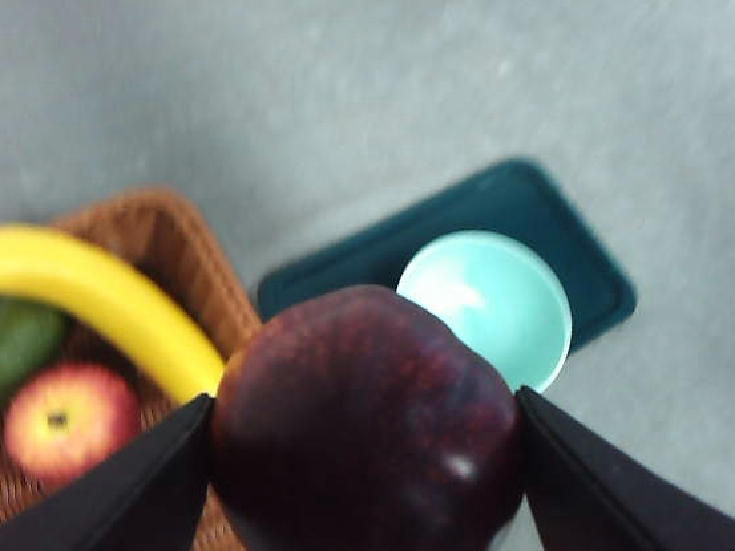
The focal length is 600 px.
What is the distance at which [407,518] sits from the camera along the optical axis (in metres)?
0.09

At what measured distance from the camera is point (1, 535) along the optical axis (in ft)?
0.25

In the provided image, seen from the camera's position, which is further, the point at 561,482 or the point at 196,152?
the point at 196,152

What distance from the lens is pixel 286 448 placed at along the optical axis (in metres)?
0.10

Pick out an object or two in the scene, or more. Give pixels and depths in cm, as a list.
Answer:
- plum [368,434]: 9.4 cm
- green fruit [3,347]: 35.5 cm

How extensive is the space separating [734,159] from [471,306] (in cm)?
29.6

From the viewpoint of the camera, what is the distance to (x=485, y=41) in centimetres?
56.2

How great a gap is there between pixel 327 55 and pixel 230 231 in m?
0.19

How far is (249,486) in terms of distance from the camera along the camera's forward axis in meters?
0.10

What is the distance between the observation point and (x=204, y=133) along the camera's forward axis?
0.49m

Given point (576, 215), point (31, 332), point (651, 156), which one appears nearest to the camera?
point (31, 332)

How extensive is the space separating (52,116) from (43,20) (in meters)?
0.10

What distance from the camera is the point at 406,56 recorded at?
54.5 centimetres

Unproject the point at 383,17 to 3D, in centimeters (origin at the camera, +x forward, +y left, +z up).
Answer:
(55.7, -1.5, 24.0)

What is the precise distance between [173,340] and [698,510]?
0.34 meters

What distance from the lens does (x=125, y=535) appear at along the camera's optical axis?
0.281 ft

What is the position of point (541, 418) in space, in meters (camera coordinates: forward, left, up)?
(0.106, -0.030, -0.025)

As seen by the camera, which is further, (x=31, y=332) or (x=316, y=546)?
(x=31, y=332)
